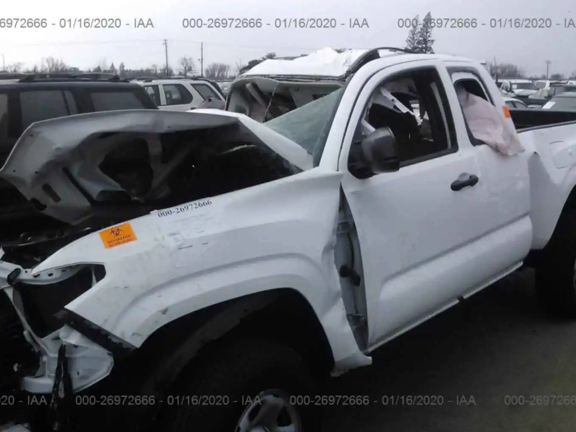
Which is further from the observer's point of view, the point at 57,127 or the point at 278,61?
the point at 278,61

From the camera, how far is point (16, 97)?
24.3 ft

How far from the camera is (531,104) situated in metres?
22.4

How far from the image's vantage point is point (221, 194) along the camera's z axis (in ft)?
9.22

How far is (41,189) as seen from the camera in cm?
272

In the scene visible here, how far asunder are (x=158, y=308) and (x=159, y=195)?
0.69m

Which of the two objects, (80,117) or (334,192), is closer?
(80,117)

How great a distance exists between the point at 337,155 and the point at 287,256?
623 mm

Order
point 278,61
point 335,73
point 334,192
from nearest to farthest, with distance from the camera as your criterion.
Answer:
point 334,192 → point 335,73 → point 278,61

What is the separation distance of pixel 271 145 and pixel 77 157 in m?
0.83

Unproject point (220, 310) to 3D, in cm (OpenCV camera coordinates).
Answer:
(-27, 37, 258)

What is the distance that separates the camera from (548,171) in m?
4.62

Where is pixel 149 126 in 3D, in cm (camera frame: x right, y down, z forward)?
(-55, -36, 264)

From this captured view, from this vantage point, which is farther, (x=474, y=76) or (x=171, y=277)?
(x=474, y=76)

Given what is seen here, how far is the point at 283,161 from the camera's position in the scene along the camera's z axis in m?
3.08

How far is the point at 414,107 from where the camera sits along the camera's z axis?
4.05 meters

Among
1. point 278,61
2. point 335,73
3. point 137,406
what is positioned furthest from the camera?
point 278,61

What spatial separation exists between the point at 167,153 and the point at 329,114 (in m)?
0.86

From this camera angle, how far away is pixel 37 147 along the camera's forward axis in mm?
2558

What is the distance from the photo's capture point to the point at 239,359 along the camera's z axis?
2.55m

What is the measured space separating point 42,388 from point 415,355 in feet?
9.40

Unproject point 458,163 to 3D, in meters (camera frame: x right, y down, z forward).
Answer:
(0.99, -0.30, 3.84)

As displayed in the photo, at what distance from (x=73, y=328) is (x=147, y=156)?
0.94 meters
